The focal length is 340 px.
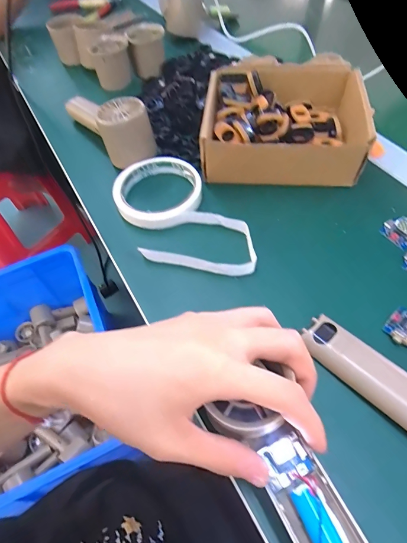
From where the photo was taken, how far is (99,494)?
1.084 ft

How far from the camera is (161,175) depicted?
0.390m

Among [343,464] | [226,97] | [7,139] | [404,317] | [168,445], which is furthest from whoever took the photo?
[7,139]

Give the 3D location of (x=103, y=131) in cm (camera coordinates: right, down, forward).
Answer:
(-11.1, -15.6, 37.8)

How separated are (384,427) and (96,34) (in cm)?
62.9

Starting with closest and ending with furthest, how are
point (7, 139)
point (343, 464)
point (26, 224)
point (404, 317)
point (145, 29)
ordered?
point (343, 464) < point (404, 317) < point (145, 29) < point (7, 139) < point (26, 224)

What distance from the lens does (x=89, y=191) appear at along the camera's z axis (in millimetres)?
683

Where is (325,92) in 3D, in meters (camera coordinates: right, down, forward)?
(0.148, -0.218, 0.414)

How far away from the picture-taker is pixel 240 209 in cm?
38.1

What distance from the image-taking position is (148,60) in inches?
19.87

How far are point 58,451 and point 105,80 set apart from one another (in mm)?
723

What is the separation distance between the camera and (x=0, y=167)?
802mm

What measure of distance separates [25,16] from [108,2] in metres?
0.163

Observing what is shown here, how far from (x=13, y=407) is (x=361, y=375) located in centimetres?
23.0

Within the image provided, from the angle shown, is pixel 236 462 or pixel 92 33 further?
pixel 92 33

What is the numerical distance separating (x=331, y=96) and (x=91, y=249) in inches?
38.05

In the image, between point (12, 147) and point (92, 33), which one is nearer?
point (92, 33)

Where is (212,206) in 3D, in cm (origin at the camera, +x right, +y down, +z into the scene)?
(1.0, -7.6, 39.5)

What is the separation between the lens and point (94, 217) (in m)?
0.731

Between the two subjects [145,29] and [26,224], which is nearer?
[145,29]

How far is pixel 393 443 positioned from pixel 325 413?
0.046 meters

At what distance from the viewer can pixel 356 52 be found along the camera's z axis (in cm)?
128.6

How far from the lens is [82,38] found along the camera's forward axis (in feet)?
1.681
